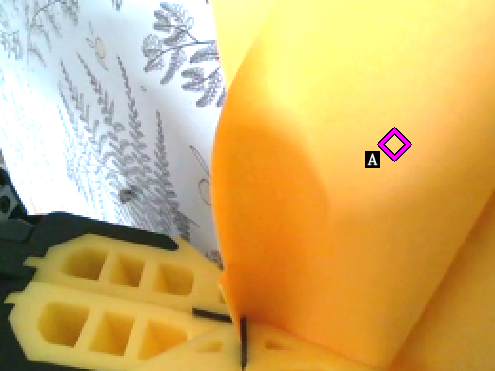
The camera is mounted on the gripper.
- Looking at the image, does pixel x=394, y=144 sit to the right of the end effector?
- yes
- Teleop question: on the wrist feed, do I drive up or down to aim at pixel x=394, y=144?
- up
